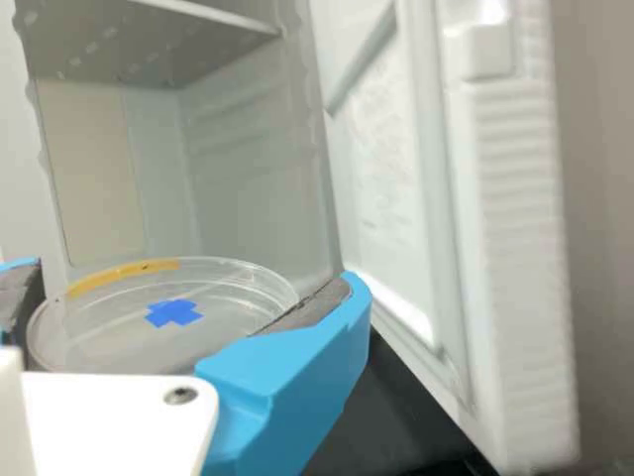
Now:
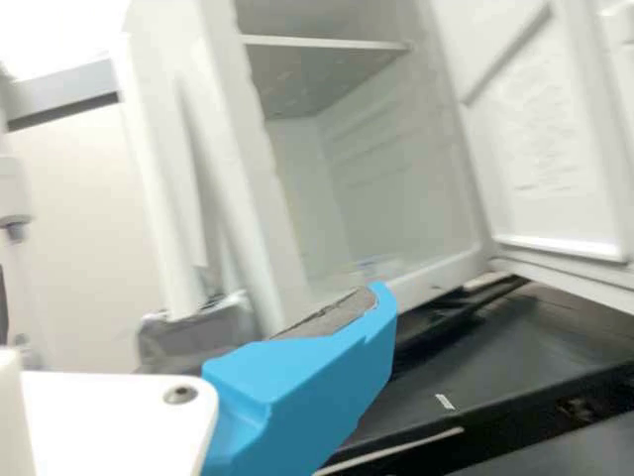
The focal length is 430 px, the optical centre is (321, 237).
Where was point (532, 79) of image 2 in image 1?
[379, 102]
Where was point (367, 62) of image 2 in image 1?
[230, 39]
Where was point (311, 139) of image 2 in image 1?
[170, 117]
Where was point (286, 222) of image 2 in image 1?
[54, 232]
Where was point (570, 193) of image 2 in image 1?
[402, 248]
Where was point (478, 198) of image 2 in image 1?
[336, 221]
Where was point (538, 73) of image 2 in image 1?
[384, 96]
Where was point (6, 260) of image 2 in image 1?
out of view
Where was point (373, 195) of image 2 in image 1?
[234, 196]
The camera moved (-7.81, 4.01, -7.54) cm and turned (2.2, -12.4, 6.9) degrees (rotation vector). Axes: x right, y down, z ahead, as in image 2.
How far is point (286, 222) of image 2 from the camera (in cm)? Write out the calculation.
Match in image 1: (54, 232)
Lens distortion: small
With the camera's turn undone = (54, 232) rotated by (-2.2, 12.4, -6.9) degrees = (171, 272)
Parallax in x = 171 - 286 = -115 px
Pixels from centre = 171 - 321 = -150 px
Depth = (focal length * move right - pixels from centre * move ahead) / parallax = (430 * (-7.81) - (-150) * (-7.54)) / (-115) = (-3358.3 - 1131) / (-115) = -4489.3 / (-115) = 39.0 cm
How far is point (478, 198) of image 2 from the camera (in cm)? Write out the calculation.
Match in image 1: (336, 221)
Lens distortion: small
With the camera's turn undone = (336, 221) rotated by (-2.2, 12.4, -6.9) degrees = (430, 230)
Parallax in x = 430 - 478 = -48 px
Pixels from centre = 430 - 321 = 109 px
Depth = (focal length * move right - pixels from centre * move ahead) / parallax = (430 * (-7.81) - 109 * (-7.54)) / (-48) = (-3358.3 - (-821.86)) / (-48) = -2536.44 / (-48) = 52.8 cm
